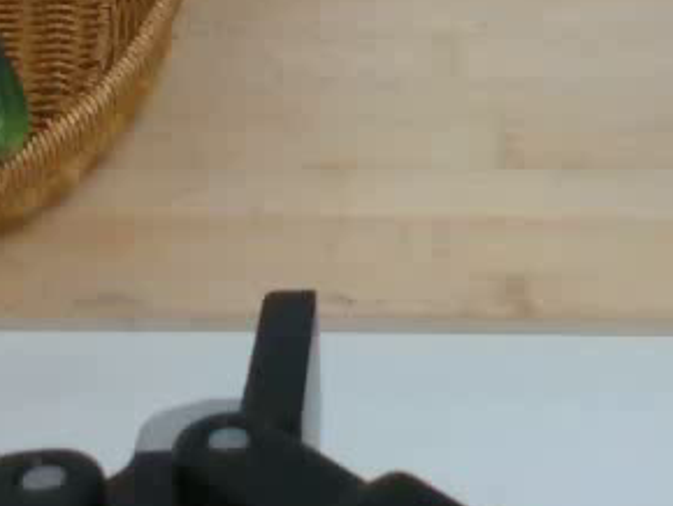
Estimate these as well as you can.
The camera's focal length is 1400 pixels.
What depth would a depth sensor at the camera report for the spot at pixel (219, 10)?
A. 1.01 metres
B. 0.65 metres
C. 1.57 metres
B.
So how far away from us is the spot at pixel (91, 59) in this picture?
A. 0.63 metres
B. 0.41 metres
A.
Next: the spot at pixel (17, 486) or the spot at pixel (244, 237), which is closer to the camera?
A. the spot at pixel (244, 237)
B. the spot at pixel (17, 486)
B.
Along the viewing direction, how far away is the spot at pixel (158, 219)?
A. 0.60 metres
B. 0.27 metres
A.
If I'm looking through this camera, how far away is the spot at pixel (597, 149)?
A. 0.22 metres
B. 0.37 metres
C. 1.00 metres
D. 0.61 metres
D.
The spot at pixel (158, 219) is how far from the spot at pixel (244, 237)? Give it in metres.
0.04 metres.
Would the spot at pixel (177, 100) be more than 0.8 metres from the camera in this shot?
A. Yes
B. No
B.
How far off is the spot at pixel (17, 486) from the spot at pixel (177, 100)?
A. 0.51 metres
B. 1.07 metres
A.
